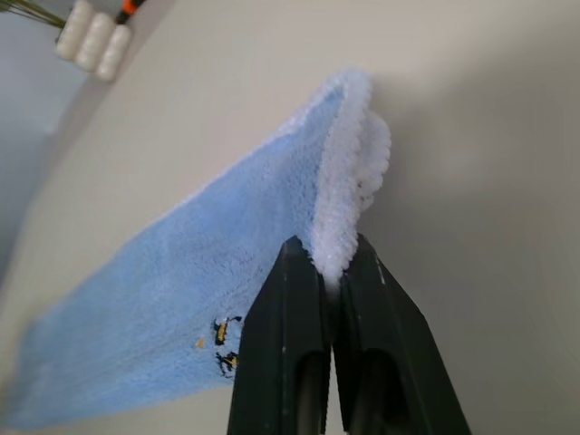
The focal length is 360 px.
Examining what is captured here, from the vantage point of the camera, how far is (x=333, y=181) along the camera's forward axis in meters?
0.08

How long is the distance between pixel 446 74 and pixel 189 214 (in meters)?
0.14

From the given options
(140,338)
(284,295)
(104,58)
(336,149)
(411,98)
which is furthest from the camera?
(104,58)

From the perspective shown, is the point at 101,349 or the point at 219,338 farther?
the point at 101,349

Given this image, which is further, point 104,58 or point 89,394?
point 104,58

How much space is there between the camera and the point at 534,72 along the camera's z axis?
4.29 inches

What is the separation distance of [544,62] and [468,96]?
0.02m

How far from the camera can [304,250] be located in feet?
0.26

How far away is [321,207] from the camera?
0.08 m

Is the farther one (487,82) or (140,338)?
(140,338)

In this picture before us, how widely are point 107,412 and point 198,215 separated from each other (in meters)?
0.15

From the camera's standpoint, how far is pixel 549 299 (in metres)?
0.09

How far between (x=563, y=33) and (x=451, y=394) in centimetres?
11.2

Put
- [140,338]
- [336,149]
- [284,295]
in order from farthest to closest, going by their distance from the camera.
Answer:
[140,338]
[336,149]
[284,295]

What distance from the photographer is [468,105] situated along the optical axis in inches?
4.71

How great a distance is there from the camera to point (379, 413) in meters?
0.06

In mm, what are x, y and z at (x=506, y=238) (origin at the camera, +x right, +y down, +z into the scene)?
(62, 6, 101)

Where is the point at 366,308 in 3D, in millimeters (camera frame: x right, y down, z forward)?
(14, 17, 65)

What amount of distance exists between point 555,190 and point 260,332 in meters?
0.09

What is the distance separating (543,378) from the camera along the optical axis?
87 millimetres

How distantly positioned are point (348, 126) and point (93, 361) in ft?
0.80

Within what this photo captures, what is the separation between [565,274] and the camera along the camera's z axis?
9.0 cm

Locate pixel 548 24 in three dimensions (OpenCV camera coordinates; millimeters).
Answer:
(81, -60, 110)
